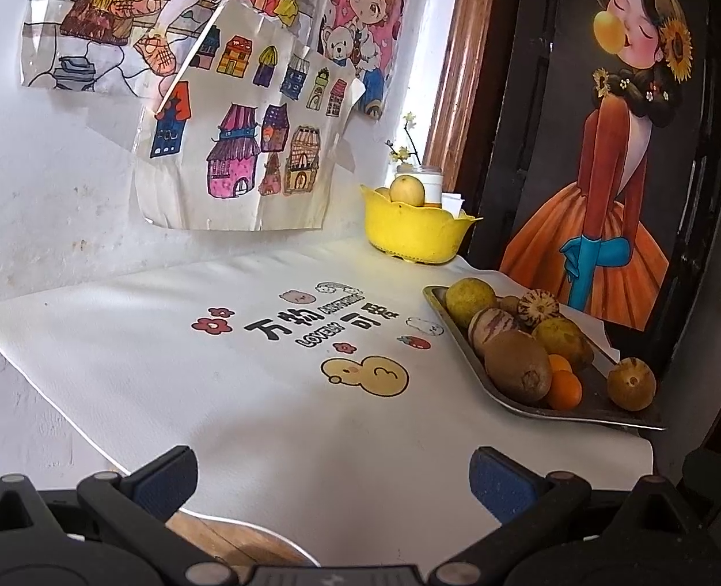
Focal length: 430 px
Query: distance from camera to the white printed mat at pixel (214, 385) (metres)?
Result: Maybe 0.242 metres.
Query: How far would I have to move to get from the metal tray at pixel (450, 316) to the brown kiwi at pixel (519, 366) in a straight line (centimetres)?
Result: Around 16.5 centimetres, point to point.
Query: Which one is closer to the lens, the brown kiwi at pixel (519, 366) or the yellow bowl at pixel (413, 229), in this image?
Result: The brown kiwi, by the look of it.
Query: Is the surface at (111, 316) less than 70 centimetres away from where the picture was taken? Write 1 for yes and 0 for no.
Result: 1
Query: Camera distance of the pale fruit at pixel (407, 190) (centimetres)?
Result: About 63.8 centimetres from the camera.
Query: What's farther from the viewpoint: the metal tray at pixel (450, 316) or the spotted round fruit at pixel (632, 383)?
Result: The metal tray.
